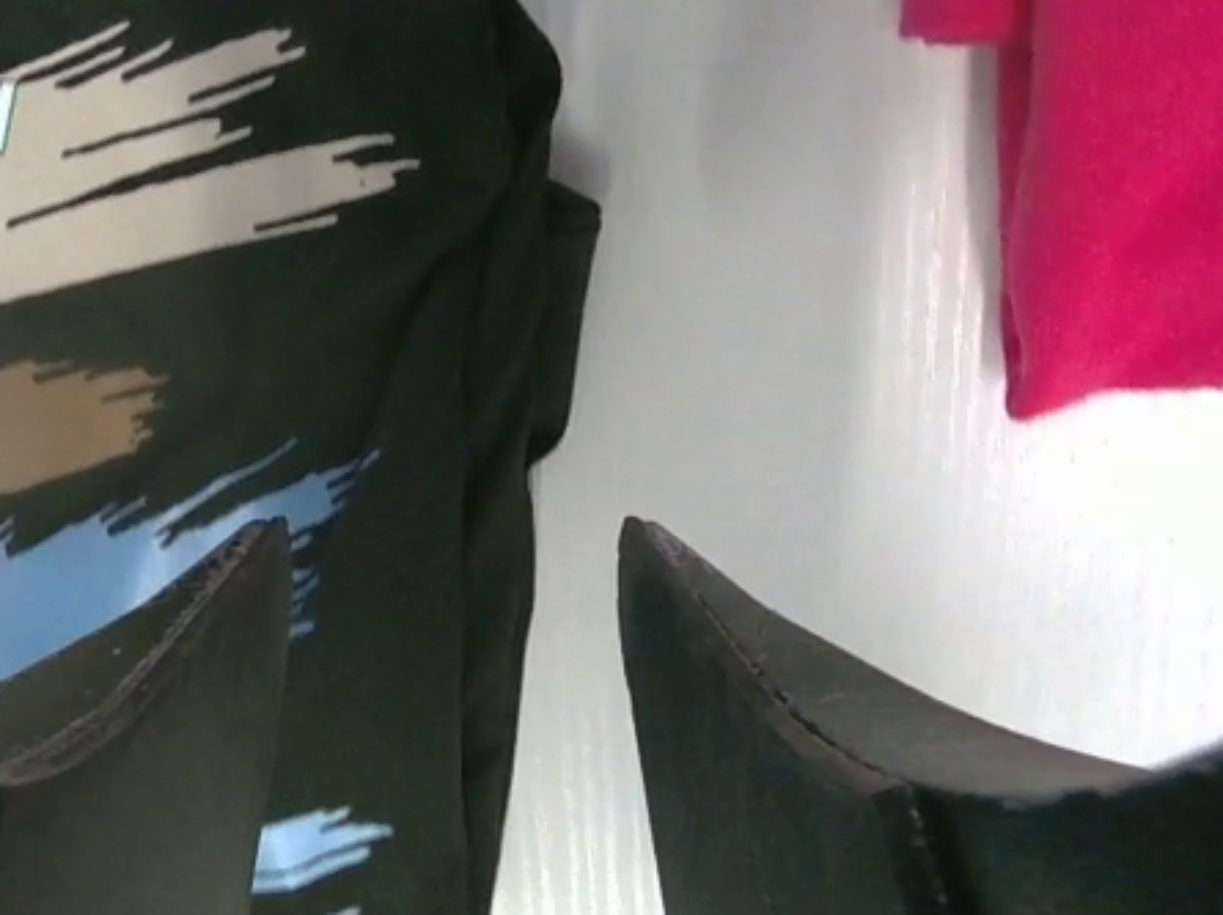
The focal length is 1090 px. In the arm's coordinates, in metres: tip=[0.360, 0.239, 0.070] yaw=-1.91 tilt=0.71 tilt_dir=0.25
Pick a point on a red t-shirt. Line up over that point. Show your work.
Red t-shirt: pixel (1163, 86)
Where the gripper would land: (601, 396)
Offset right in the image ≈ 0.081 m
Offset up in the image ≈ 0.057 m
Image right, in the arm's axes = (cos(yaw), sin(yaw)) = (cos(-1.91), sin(-1.91)) = (-0.333, -0.943)
Image up, in the arm's axes = (-sin(yaw), cos(yaw)) = (0.943, -0.333)
Move = offset right * image right + offset up * image up = 0.081 * (-0.333, -0.943) + 0.057 * (0.943, -0.333) = (0.027, -0.095) m
New position = tip + move = (0.360, 0.239) + (0.027, -0.095) = (0.387, 0.144) m
Distance to move = sqrt(0.027^2 + (-0.095)^2) = 0.099 m
Lined up already (within 0.02 m)? 0.099 >= 0.02, so no
